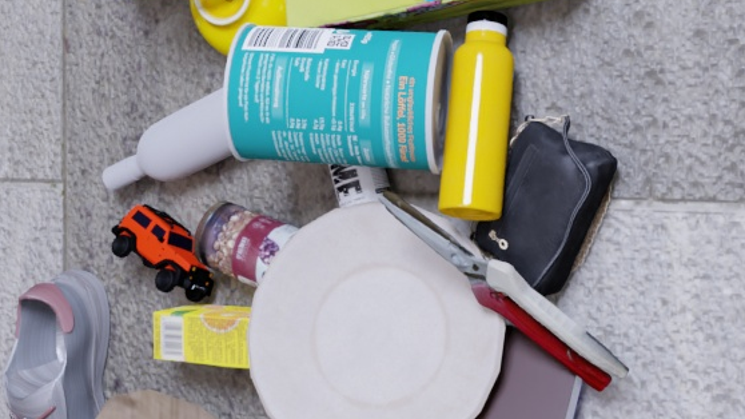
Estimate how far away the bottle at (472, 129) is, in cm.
85.1
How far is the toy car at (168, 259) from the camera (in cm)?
102.1
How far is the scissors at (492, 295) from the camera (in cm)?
82.4
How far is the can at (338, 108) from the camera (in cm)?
86.5
